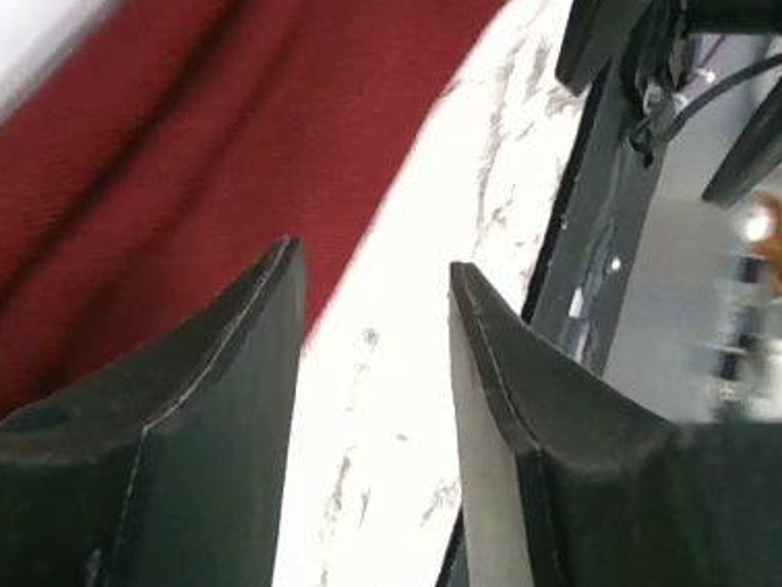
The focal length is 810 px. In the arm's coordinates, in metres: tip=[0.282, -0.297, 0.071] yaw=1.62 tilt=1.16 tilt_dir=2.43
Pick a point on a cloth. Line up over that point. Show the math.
Cloth: at (245, 106)
Where the gripper would land: (229, 254)
Error right in the image ≈ 0.005 m
Error up in the image ≈ 0.030 m
Image right, in the arm's axes = (cos(yaw), sin(yaw)) = (cos(1.62), sin(1.62)) = (-0.049, 0.999)
Image up, in the arm's axes = (-sin(yaw), cos(yaw)) = (-0.999, -0.049)
Move = error right · image right + error up · image up = 0.005 · (-0.049, 0.999) + 0.030 · (-0.999, -0.049) = (-0.030, 0.004) m
Target = tip + move = (0.282, -0.297) + (-0.030, 0.004) = (0.252, -0.293) m
Distance to move = √((-0.030)² + 0.004²) = 0.030 m
Lined up to begin with (within 0.02 m)? 0.030 ≥ 0.02, so no
